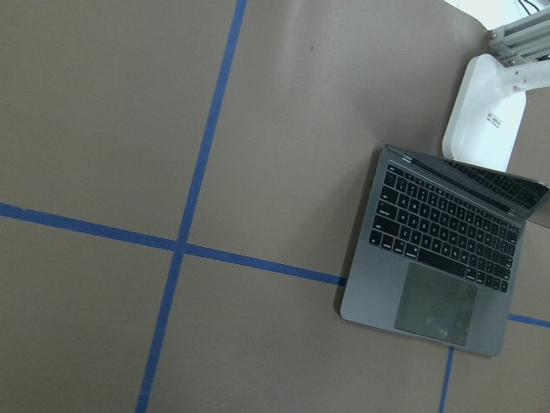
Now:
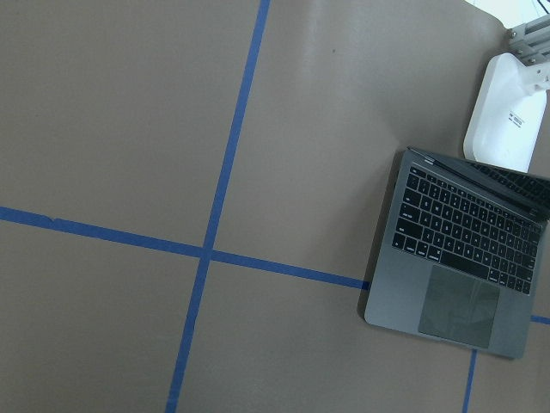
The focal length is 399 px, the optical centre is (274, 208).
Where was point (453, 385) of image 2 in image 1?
[429, 382]
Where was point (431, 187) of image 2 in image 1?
[409, 185]
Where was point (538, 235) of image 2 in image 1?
[516, 234]
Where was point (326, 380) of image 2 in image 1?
[300, 375]
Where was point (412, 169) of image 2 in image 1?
[389, 166]
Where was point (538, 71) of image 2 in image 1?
[516, 73]
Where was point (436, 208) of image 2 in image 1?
[414, 206]
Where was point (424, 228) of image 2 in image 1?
[401, 225]
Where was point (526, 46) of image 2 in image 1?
[505, 47]
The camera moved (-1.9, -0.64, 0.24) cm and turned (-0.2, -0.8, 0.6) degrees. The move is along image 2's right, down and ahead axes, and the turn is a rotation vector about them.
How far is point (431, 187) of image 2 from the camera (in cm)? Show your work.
In image 1: (409, 185)
Lens distortion: small
Corrected for the turn = (409, 185) rotated by (0.2, 0.8, -0.6) degrees = (415, 182)
Disparity in x = 415 - 431 = -16 px
Pixels from centre = 415 - 274 = 141 px
Depth = (focal length · move right - pixels from centre · move ahead) / disparity = (399 · (-1.9) - 141 · 0.24) / (-16) = (-758.1 - 33.84) / (-16) = -791.94 / (-16) = 49.5 cm
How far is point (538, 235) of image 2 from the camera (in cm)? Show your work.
In image 1: (516, 234)
Lens distortion: small
Corrected for the turn = (516, 234) rotated by (0.2, 0.8, -0.6) degrees = (524, 230)
Disparity in x = 524 - 538 = -14 px
Pixels from centre = 524 - 274 = 250 px
Depth = (focal length · move right - pixels from centre · move ahead) / disparity = (399 · (-1.9) - 250 · 0.24) / (-14) = (-758.1 - 60) / (-14) = -818.1 / (-14) = 58.4 cm
